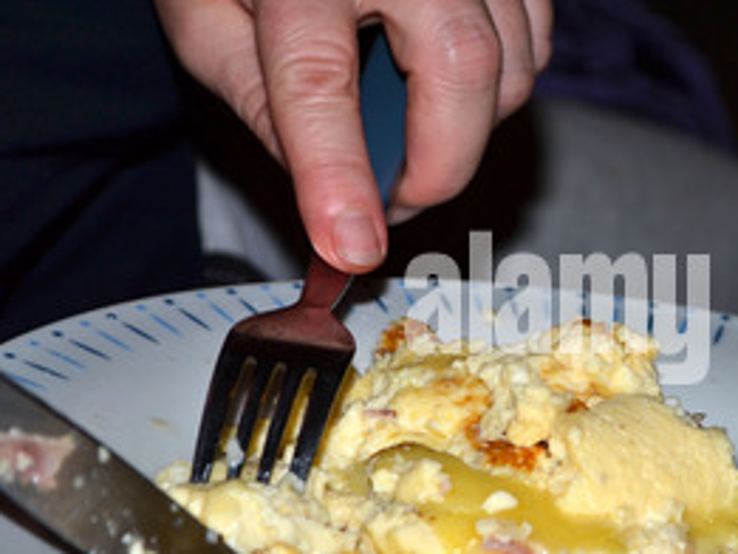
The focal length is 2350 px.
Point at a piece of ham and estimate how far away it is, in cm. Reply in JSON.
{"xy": [21, 456], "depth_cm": 36.3}
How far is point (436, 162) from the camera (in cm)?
48.0
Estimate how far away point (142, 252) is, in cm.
58.9
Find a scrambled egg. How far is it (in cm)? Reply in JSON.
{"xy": [507, 496], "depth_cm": 43.8}
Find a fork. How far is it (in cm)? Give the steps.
Position in the image: (298, 334)
Edge pixels: (236, 476), (383, 35)
Apparent size = √((383 − 236)² + (476 − 35)²) = 465 px
Physical size ≈ 8.9 cm
Depth = focal length × physical size / apparent size = 2350 × 8.9 / 465 = 45.0 cm
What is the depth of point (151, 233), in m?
0.591
